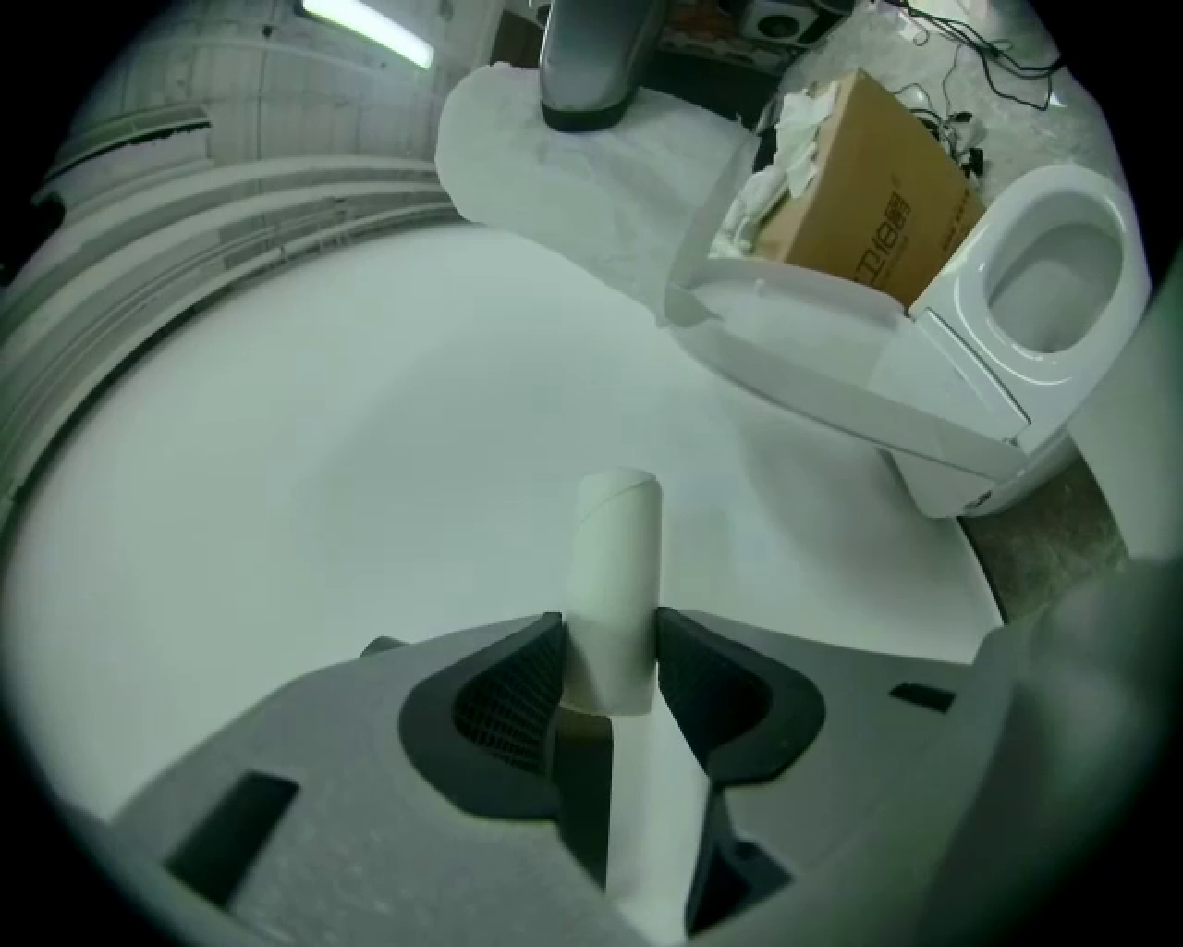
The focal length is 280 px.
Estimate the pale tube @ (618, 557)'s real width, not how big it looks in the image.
Roughly 4.0 cm.
